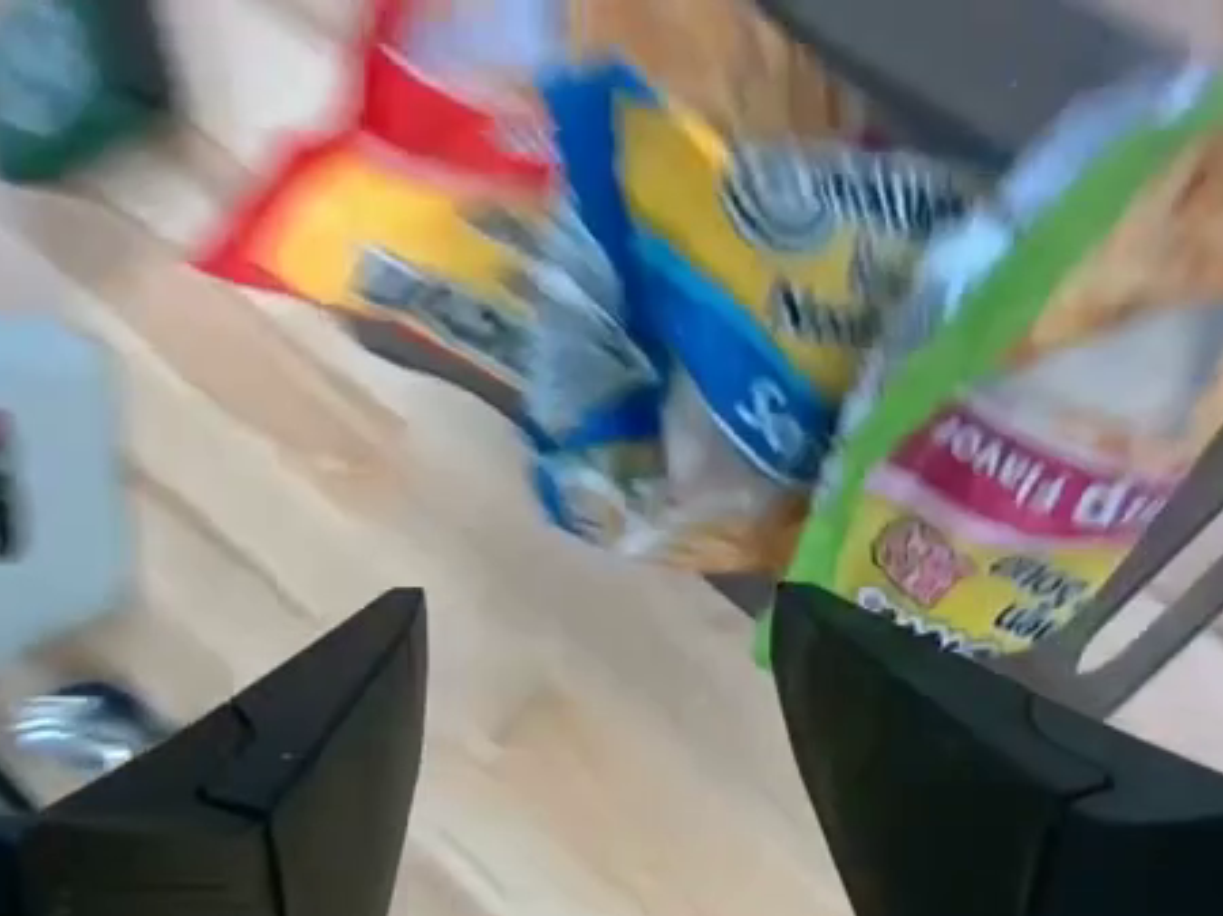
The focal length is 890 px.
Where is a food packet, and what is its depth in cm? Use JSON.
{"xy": [1091, 327], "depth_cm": 12.8}
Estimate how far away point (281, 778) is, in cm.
6.2
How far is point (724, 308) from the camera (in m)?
0.157
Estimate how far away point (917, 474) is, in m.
0.141
